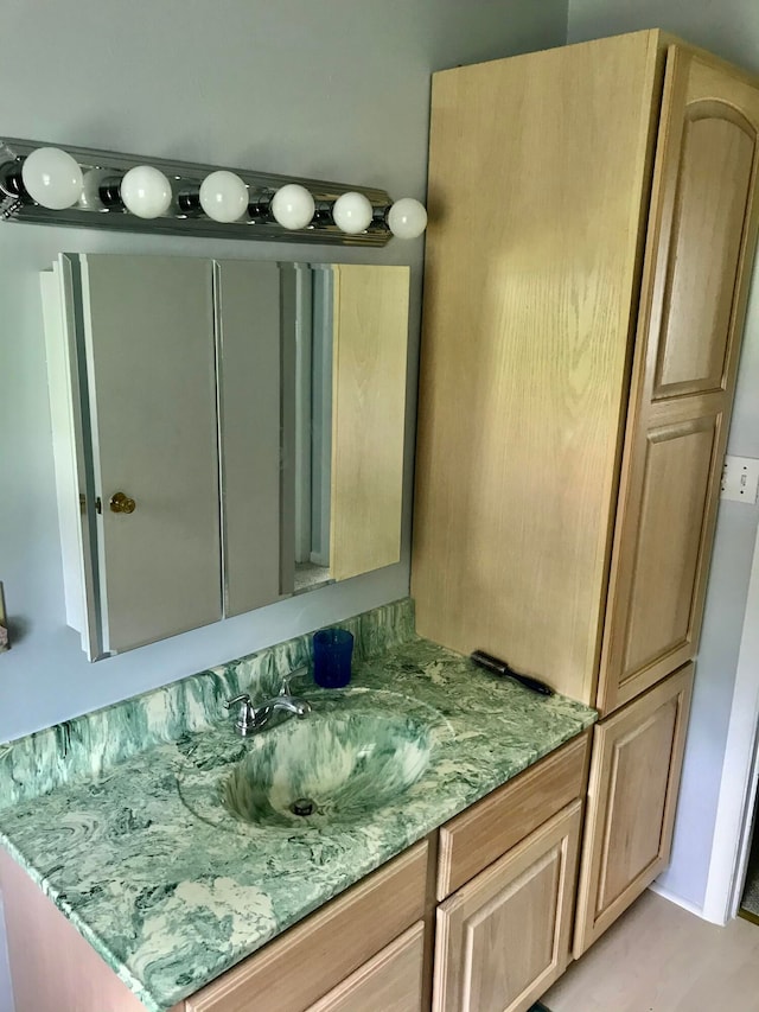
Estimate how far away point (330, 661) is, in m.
1.73
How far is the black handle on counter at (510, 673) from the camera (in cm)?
181.9
